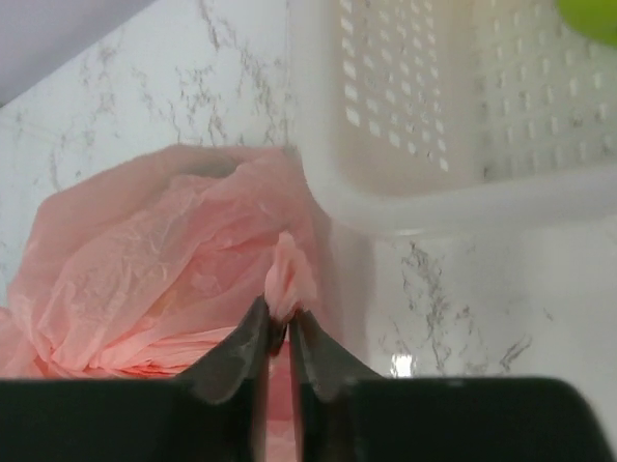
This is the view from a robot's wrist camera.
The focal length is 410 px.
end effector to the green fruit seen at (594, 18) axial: 8 centimeters
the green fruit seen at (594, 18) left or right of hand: right
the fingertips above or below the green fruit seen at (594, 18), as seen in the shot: below
